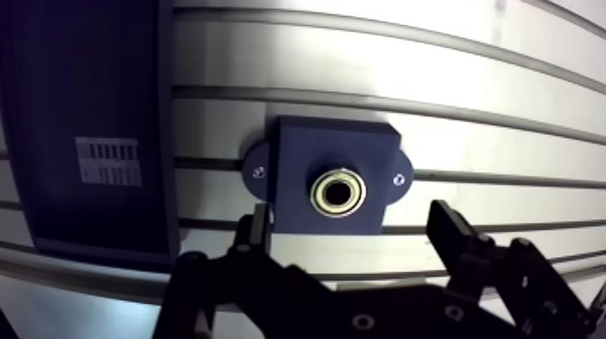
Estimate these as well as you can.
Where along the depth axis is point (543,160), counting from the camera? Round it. Point (543,160) has a depth from the camera of 25 centimetres.
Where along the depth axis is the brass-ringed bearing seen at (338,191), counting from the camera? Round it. The brass-ringed bearing seen at (338,191) has a depth from the camera of 21 centimetres.
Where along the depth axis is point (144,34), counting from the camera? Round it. Point (144,34) has a depth from the camera of 19 centimetres.
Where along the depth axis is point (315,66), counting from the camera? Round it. Point (315,66) has a depth from the camera of 21 centimetres.
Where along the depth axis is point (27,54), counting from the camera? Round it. Point (27,54) has a depth from the camera of 18 centimetres.
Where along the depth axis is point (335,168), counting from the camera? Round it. Point (335,168) has a depth from the camera of 21 centimetres.
